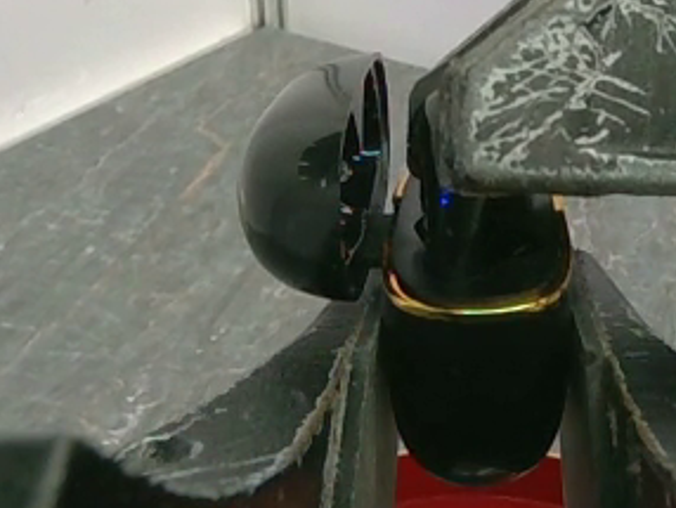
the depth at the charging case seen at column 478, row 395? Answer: 4 in.
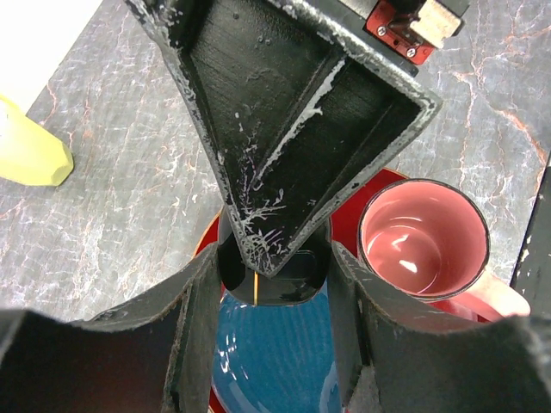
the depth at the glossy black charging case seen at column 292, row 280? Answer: 5 in.
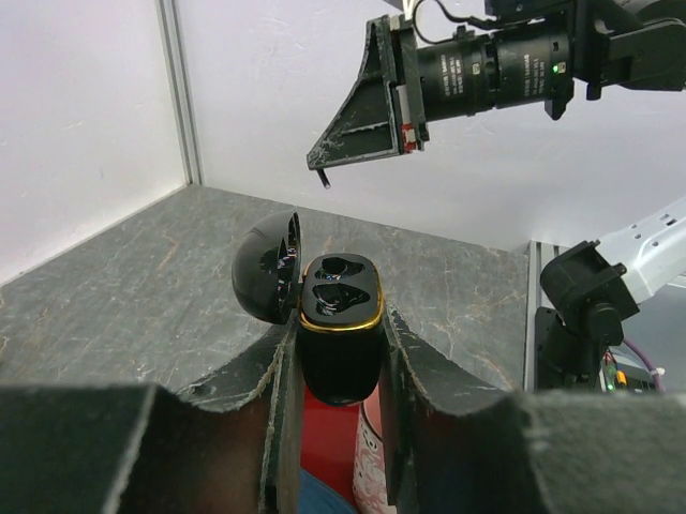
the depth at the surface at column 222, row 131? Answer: 34 in.
